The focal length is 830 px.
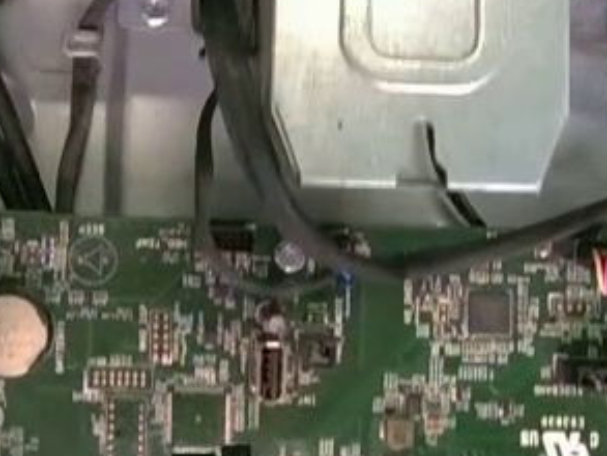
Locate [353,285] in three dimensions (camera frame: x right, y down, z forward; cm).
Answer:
(1.2, 1.4, 21.9)

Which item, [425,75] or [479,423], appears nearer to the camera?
[425,75]

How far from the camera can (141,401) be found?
0.21 metres

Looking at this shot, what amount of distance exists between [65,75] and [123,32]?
0.02 meters

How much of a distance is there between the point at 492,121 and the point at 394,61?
18 mm

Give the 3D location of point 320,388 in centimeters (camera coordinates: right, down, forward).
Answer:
(0.4, 4.1, 21.9)

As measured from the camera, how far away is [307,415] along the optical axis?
21.8cm

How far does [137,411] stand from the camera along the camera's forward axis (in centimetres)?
21.1

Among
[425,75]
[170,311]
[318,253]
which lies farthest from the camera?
[170,311]

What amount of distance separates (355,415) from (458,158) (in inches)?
4.05

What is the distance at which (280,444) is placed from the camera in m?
0.22

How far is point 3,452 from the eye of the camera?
0.20m

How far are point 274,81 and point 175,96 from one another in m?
0.10

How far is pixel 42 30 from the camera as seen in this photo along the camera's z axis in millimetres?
218

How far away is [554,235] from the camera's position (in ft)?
0.71

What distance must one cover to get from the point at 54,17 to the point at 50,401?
0.338ft

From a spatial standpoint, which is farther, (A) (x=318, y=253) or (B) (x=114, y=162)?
(B) (x=114, y=162)

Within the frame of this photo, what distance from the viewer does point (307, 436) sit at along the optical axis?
0.717ft

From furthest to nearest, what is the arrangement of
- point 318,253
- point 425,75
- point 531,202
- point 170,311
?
1. point 531,202
2. point 170,311
3. point 318,253
4. point 425,75

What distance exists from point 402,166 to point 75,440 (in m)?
0.12

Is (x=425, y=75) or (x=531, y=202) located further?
(x=531, y=202)

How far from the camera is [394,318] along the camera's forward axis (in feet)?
0.72

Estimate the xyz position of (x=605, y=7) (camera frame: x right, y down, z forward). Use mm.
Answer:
(84, -62, 241)
